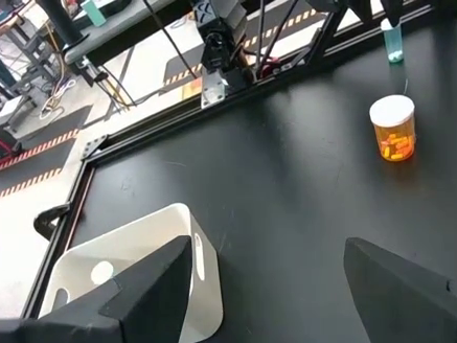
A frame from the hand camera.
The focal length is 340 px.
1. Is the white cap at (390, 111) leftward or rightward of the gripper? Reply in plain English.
Right, judging by the image.
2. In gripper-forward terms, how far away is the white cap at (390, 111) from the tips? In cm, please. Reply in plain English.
About 28.5 cm along the axis.
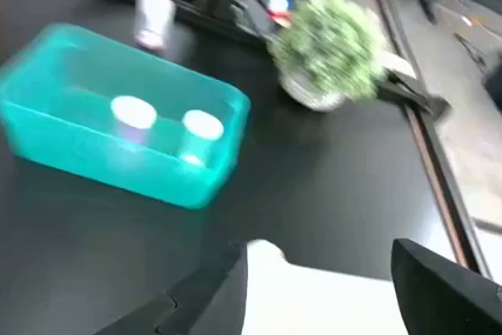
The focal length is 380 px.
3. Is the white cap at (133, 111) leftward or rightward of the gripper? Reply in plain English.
Left, judging by the image.
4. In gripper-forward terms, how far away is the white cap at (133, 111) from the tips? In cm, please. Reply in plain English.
About 23.2 cm along the axis.
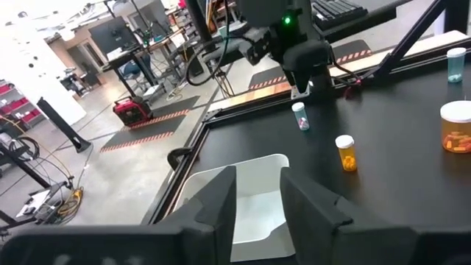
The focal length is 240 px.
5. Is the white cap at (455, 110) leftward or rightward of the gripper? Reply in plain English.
Right, judging by the image.
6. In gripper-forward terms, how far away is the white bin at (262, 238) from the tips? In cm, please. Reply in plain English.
About 15.0 cm along the axis.
